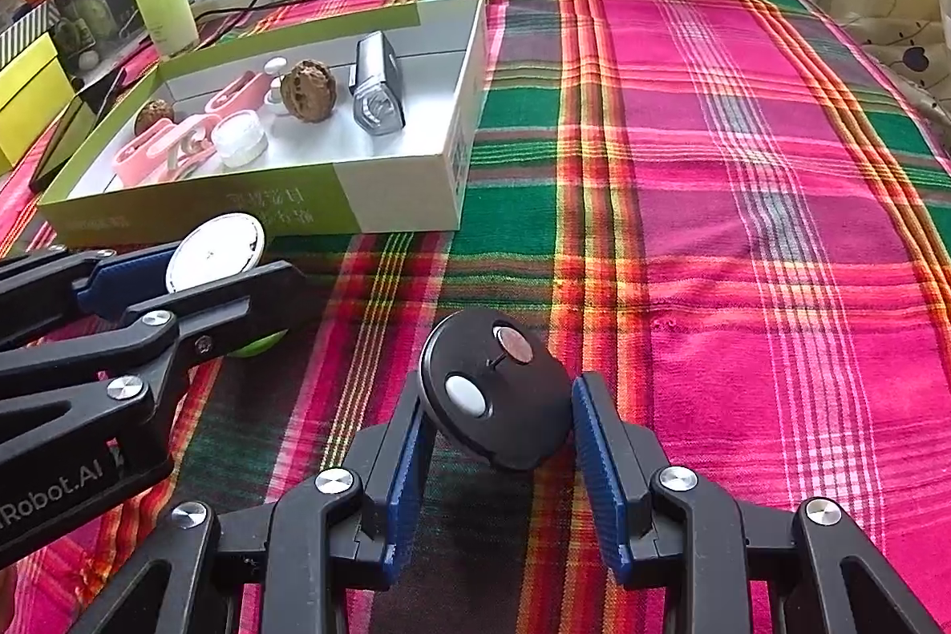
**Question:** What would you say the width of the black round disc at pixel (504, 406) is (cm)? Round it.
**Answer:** Maybe 4cm.

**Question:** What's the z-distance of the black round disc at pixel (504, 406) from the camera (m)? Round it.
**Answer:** I'd estimate 0.11m.

